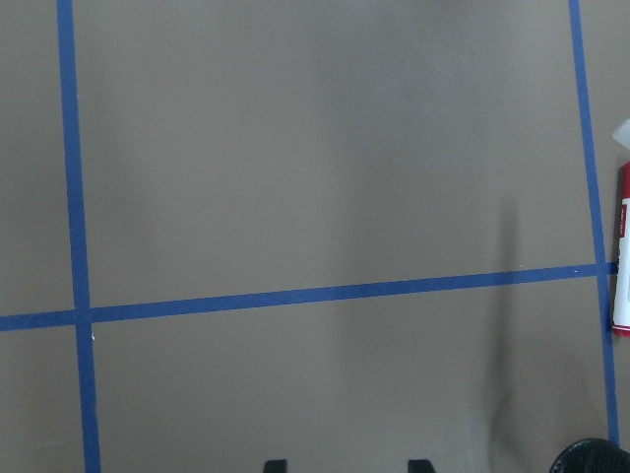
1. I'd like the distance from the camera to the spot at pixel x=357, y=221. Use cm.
34.5
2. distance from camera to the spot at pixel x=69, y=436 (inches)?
12.0
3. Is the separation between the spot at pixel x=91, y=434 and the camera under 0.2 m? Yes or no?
No
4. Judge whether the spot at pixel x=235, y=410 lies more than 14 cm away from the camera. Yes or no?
Yes
